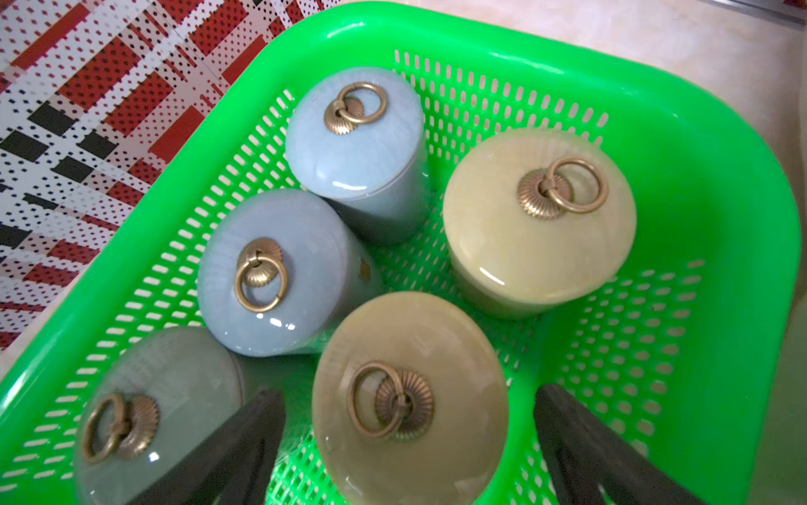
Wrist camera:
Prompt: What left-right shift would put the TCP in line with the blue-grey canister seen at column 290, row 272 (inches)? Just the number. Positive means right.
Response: -2

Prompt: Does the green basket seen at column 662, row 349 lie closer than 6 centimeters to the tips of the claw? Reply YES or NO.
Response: NO

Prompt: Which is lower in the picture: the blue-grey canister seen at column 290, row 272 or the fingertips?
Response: the fingertips

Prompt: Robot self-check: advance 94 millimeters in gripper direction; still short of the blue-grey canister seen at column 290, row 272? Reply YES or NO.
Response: NO

